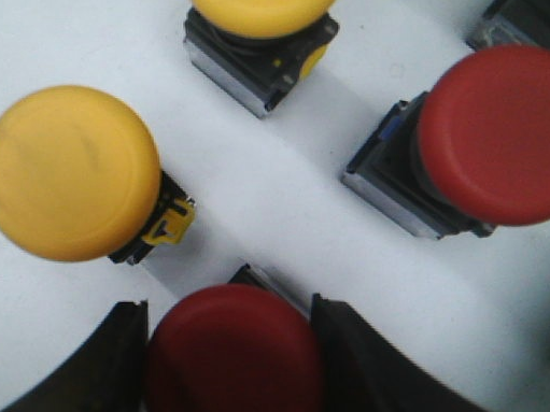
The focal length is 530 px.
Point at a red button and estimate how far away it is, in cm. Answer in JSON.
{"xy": [496, 115], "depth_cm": 11.0}
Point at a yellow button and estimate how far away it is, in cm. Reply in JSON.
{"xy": [70, 164], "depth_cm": 11.1}
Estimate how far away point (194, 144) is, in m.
0.186
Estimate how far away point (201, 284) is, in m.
0.184
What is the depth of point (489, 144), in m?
0.110
